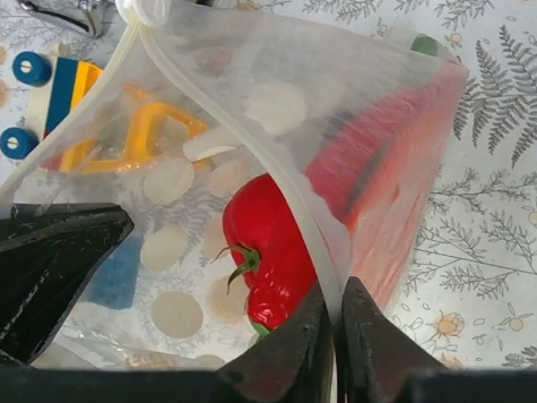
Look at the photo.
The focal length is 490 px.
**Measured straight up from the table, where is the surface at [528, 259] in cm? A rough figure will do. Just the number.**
0

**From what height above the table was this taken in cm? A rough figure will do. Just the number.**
37

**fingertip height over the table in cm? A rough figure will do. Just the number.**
23

